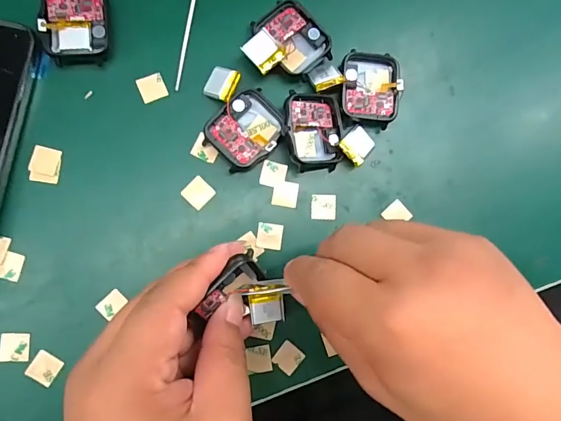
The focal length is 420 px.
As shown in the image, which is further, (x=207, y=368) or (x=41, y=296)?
(x=41, y=296)

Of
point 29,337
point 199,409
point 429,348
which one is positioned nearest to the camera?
point 429,348

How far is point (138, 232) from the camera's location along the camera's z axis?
0.249 m

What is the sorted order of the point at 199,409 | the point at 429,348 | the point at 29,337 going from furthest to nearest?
1. the point at 29,337
2. the point at 199,409
3. the point at 429,348

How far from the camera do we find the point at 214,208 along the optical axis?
0.256 m

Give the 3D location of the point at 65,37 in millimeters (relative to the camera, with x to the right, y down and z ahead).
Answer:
(-125, -101, 247)

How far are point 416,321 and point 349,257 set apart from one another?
4.3 centimetres

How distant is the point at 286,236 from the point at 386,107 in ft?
0.336

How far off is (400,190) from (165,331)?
0.170m

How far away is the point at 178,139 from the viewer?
0.257 metres

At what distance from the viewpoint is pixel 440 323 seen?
0.514 ft

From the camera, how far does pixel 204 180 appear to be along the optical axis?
10.10 inches

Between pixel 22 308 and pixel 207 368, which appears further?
pixel 22 308

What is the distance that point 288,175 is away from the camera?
0.264m

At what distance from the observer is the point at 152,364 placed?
0.168 meters

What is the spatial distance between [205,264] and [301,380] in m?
0.103

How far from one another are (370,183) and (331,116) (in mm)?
49

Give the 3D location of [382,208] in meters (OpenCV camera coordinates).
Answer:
(0.065, -0.002, 0.269)

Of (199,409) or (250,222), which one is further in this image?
(250,222)

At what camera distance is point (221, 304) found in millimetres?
221

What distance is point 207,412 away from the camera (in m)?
0.182

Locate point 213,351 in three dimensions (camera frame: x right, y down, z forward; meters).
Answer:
(-0.032, 0.068, 0.204)

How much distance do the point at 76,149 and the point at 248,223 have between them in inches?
4.34
